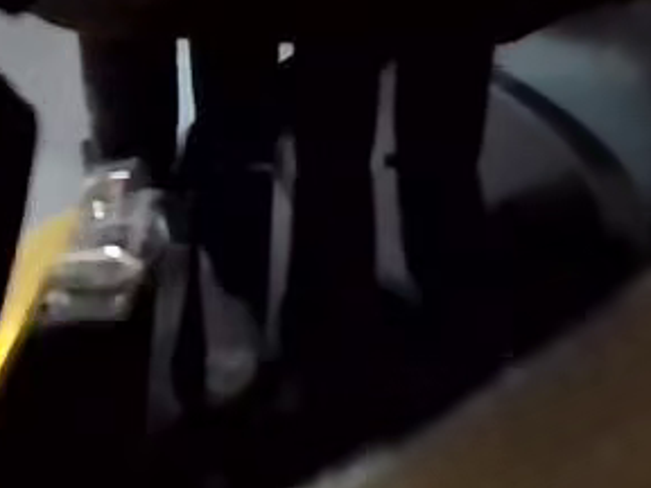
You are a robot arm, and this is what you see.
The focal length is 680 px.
Q1. How much more distant from the viewpoint is the surface at (170, 233) than the surface at (600, 396)? Answer in a sentence.
A1. Compared with the surface at (600, 396), the surface at (170, 233) is farther from the lens by 3.4 cm.

Q2. Roughly how far is the surface at (170, 233) from the surface at (247, 324) in the actual scene? Answer in a sentence.
A2. Between the surface at (170, 233) and the surface at (247, 324), the distance is 1.5 cm.

Q3. Measure the straight-line distance from the surface at (245, 369) to the surface at (600, 396). Answer in a sentence.
A3. The Euclidean distance from the surface at (245, 369) to the surface at (600, 396) measures 4.3 cm.

Q4. Guess how far the surface at (245, 369) is from the lens. Answer in a sentence.
A4. The surface at (245, 369) is at a depth of 8.2 cm.

